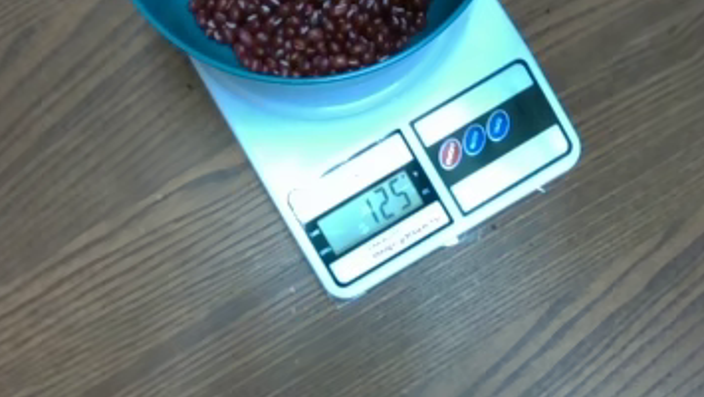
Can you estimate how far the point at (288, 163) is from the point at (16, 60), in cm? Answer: 16.8 centimeters or so.
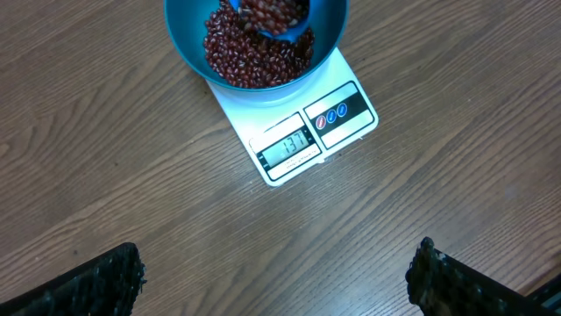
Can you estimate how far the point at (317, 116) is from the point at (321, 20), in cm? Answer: 10.3 centimeters or so.
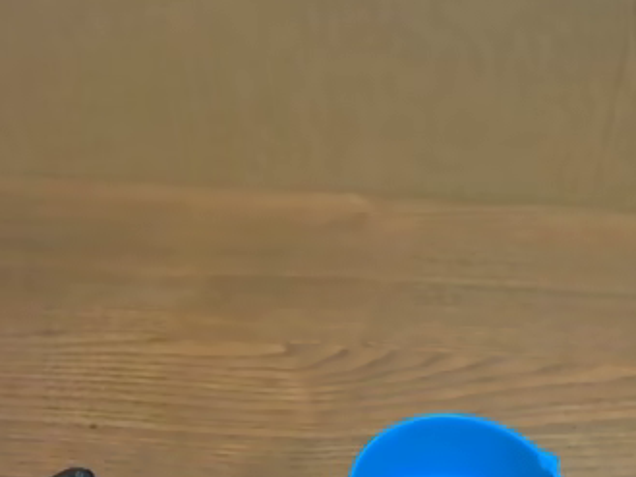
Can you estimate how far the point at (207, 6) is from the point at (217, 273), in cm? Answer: 24.4 centimeters or so.
